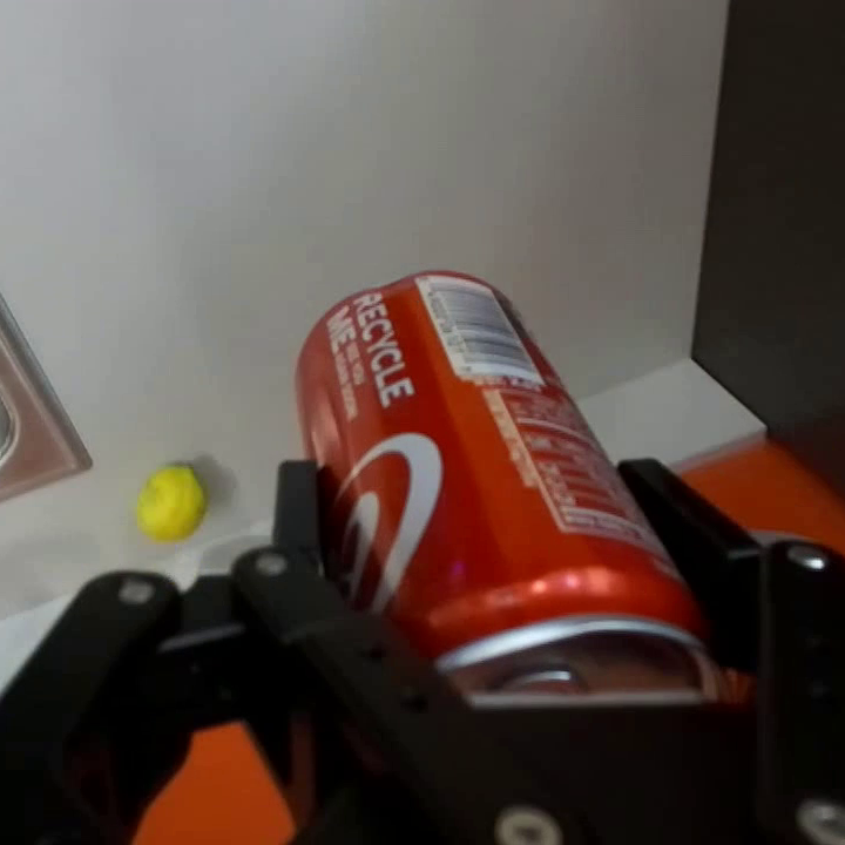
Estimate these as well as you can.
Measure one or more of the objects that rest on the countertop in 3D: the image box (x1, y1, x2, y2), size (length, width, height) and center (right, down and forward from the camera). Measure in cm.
- yellow ball: [136, 465, 207, 542], [5.1, 4.3, 4.1], [-19.9, 6.0, 66.0] cm

